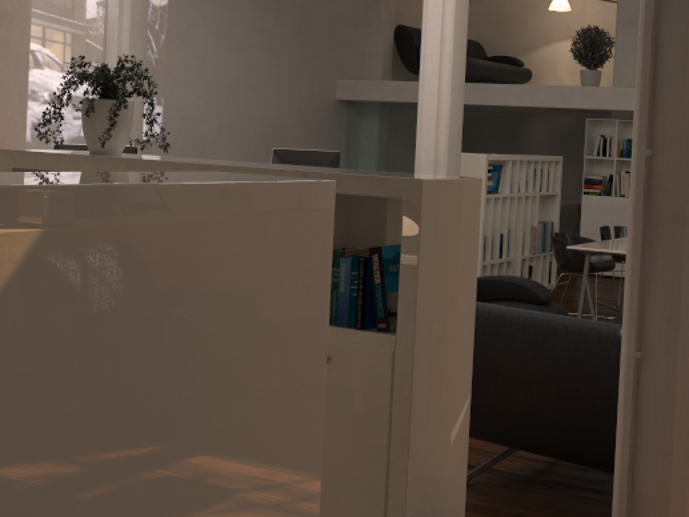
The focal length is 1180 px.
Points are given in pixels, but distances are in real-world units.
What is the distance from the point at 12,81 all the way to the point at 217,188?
4.78m

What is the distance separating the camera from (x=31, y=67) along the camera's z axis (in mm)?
14753

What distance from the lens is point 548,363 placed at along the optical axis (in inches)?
254

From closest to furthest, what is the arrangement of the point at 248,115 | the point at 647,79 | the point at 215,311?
the point at 215,311, the point at 647,79, the point at 248,115

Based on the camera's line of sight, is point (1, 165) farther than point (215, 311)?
Yes

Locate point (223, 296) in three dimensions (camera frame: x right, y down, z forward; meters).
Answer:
(-0.37, 0.11, 3.72)

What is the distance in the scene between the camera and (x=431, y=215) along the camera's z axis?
4800 millimetres

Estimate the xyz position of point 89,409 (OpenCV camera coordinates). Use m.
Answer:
(-0.67, 0.40, 3.30)

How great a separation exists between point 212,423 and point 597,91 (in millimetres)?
14969

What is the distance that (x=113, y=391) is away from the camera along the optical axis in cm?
337

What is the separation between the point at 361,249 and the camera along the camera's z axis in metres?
5.12

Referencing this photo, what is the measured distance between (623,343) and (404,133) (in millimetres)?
14781

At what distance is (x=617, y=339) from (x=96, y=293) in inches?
141

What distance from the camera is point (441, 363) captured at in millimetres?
5003

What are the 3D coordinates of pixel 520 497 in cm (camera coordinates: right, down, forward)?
(103, 140, 699)

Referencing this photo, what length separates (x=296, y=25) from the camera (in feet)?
63.0

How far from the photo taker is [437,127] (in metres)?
13.1

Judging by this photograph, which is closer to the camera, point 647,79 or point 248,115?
point 647,79

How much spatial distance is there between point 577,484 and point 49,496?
15.3ft

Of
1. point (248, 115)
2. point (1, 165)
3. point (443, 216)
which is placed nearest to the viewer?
point (443, 216)

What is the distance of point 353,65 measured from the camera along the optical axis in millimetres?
20755

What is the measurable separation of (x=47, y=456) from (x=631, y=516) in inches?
129

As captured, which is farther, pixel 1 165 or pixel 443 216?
pixel 1 165
